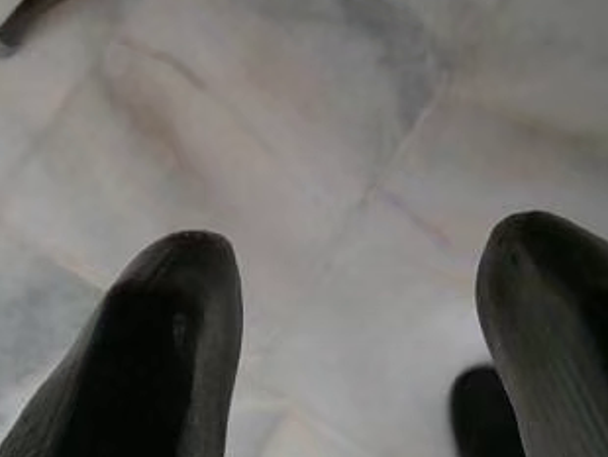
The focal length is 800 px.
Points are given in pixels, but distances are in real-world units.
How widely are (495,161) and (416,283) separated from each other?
0.13 m

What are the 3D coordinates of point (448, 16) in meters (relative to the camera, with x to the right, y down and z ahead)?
(0.130, -0.193, 0.714)

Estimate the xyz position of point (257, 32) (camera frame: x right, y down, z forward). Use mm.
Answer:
(-44, -182, 728)

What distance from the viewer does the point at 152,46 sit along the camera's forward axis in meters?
0.74

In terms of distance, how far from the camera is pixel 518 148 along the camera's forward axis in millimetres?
689

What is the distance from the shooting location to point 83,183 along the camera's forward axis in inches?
28.39

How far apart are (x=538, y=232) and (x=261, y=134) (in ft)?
2.06

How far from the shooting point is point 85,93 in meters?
0.74

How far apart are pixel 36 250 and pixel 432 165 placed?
363 mm

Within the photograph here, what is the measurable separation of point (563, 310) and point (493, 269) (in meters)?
0.03

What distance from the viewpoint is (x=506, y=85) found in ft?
2.29

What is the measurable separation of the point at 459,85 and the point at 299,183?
0.552 feet

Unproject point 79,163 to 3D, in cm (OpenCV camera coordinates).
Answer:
(-20.7, -6.0, 72.5)

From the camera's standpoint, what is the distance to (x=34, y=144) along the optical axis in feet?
2.41

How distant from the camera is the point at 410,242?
68.4cm

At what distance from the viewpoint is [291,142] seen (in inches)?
27.85

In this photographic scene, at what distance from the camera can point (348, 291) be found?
681 millimetres

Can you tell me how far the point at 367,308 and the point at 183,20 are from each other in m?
0.32
